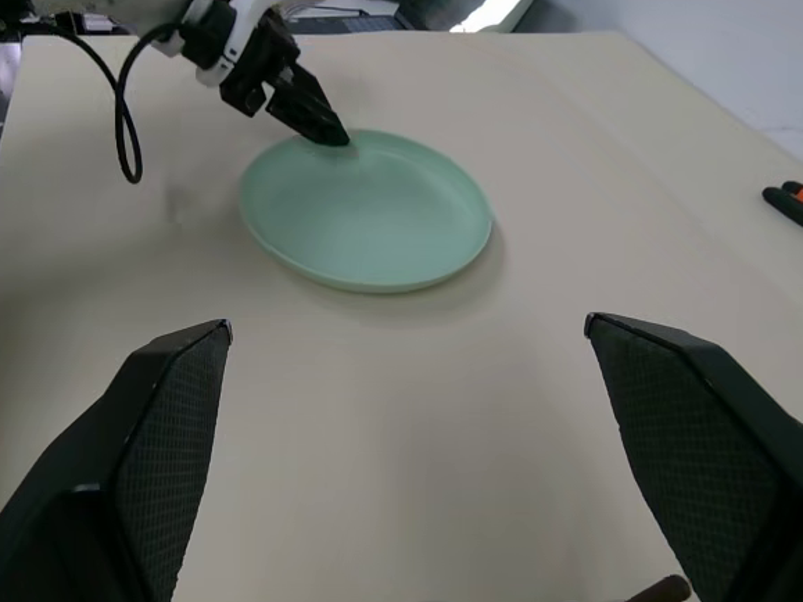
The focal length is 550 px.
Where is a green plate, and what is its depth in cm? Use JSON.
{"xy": [379, 214], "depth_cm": 41.2}
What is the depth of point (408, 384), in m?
0.314
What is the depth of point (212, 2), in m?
0.352
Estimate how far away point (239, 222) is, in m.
0.387
